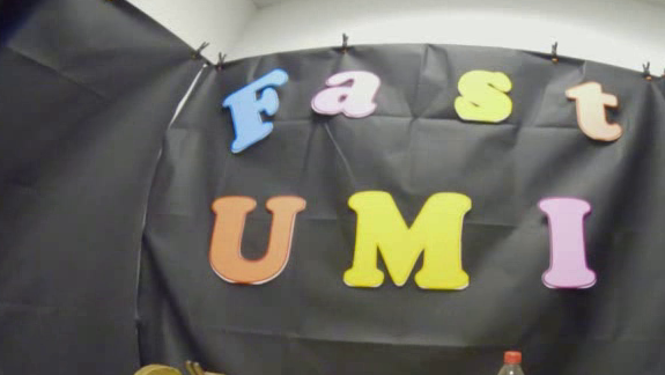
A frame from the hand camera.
Q1. Is the red cap at pixel column 512, row 358 in excess of 20 centimetres from the lens?
A1. yes

Q2. Is the spot at pixel column 241, row 252 in excess of 50 centimetres from the lens?
A2. yes

Q3. Is the spot at pixel column 337, row 280 in excess of 190 centimetres from the lens?
A3. no

Q4. Is the spot at pixel column 551, row 135 in excess of 200 centimetres from the lens?
A4. no

Q5. Is the spot at pixel column 310, row 125 in excess of 53 centimetres from the lens?
A5. yes

